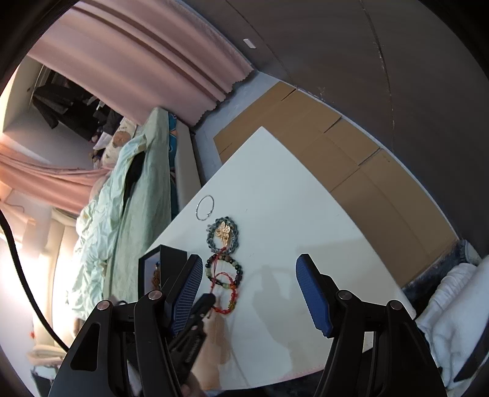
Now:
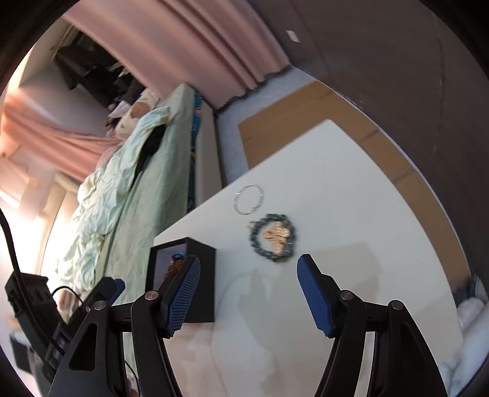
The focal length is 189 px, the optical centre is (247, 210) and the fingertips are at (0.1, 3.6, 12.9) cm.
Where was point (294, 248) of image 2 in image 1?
[238, 240]
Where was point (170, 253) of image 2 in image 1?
[154, 261]
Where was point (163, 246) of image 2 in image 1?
[147, 256]
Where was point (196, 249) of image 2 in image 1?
[169, 253]
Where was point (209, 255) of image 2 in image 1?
[182, 257]
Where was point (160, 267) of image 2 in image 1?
[147, 274]
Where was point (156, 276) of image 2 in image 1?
[145, 282]
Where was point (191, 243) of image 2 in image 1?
[164, 249]
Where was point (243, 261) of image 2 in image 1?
[205, 258]
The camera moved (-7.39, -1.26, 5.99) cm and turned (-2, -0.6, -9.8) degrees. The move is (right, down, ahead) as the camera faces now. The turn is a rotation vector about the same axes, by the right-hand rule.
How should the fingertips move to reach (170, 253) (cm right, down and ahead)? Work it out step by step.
In image 1: (154, 261)
Lens distortion: too large to triangulate
Estimated depth: about 29.2 cm
Right of the camera: about -12.7 cm
Down from the camera: about 7.3 cm
Offset = (right, down, depth) - fingertips = (-12.7, 7.3, 29.2) - (0.1, 3.6, 12.9) = (-12.8, 3.7, 16.3) cm
If I closed now, would that point be between the fingertips? no
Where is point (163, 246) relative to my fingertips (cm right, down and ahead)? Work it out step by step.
In image 1: (147, 256)
Lens distortion: too large to triangulate
Estimated depth: about 27.3 cm
Right of the camera: about -13.1 cm
Down from the camera: about 5.7 cm
Offset = (right, down, depth) - fingertips = (-13.1, 5.7, 27.3) - (0.1, 3.6, 12.9) = (-13.2, 2.1, 14.4) cm
If I closed now, would that point be between the fingertips? no
